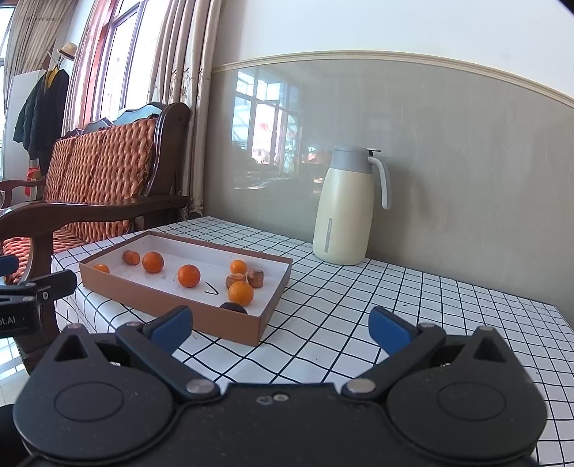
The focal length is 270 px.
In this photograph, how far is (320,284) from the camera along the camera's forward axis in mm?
526

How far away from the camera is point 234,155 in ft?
2.969

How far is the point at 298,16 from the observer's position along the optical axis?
0.710m

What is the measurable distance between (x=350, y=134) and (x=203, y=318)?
606mm

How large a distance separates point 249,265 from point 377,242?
37.4 centimetres

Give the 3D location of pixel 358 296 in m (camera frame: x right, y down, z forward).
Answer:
(0.134, 0.117, 0.493)

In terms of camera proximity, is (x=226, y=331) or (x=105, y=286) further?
(x=105, y=286)

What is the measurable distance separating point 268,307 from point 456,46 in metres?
0.804

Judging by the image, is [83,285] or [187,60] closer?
[83,285]

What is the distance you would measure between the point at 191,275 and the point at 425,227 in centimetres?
57.1

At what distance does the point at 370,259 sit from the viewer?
28.93 inches

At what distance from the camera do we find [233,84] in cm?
85.8

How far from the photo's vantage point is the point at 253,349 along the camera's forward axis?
1.044 feet

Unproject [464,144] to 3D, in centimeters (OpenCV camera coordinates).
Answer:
(45.1, -23.0, 56.0)

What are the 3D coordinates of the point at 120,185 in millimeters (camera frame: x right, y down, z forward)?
(-623, -186, 879)

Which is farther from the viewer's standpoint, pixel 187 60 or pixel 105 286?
pixel 187 60

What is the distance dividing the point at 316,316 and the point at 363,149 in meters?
0.380

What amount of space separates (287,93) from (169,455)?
0.878 meters

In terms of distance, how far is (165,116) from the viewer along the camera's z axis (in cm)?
80.7

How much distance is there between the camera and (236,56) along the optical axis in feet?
2.798

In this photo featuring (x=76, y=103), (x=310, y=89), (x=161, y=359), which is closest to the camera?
(x=161, y=359)

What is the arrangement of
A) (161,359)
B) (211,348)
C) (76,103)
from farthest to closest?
(76,103) > (211,348) > (161,359)

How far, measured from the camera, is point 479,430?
0.033 meters
